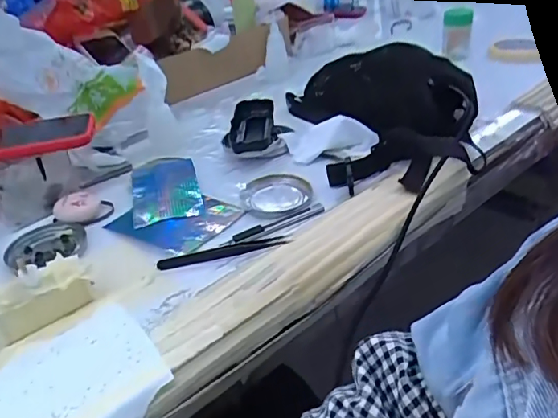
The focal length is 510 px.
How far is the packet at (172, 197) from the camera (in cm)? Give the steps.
Opposite edges: (132, 194), (202, 194)
Real span ≈ 8.5 cm
Span in the image = 202 - 132 = 70 px
Depth = focal length * real span / span in the image = 510 * 8.5 / 70 = 61.9 cm
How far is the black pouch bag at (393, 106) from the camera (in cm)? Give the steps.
Opposite edges: (287, 106), (478, 106)
Real span ≈ 24.9 cm
Span in the image = 478 - 287 = 191 px
Depth = focal length * real span / span in the image = 510 * 24.9 / 191 = 66.5 cm
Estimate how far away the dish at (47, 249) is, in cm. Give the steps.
Opposite edges: (3, 258), (86, 234)
Real span ≈ 9.1 cm
Span in the image = sqrt((86 - 3)^2 + (258 - 234)^2) = 86 px
Depth = focal length * real span / span in the image = 510 * 9.1 / 86 = 54.0 cm
